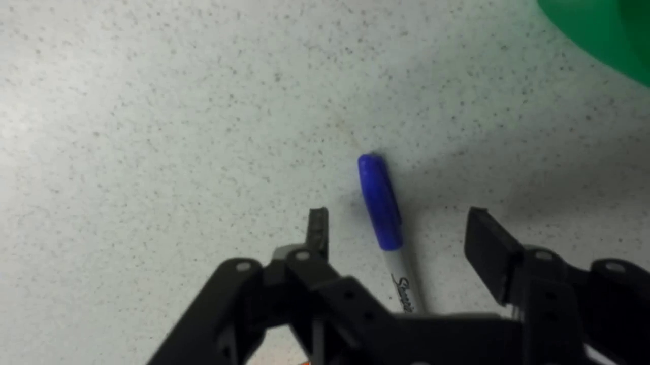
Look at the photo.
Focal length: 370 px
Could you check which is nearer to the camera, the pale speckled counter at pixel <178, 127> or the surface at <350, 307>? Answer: The surface at <350, 307>
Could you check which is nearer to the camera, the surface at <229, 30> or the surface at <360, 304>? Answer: The surface at <360, 304>
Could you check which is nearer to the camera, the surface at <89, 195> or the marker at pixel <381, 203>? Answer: The marker at pixel <381, 203>
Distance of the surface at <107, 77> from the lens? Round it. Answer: 18 cm
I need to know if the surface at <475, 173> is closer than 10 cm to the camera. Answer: No
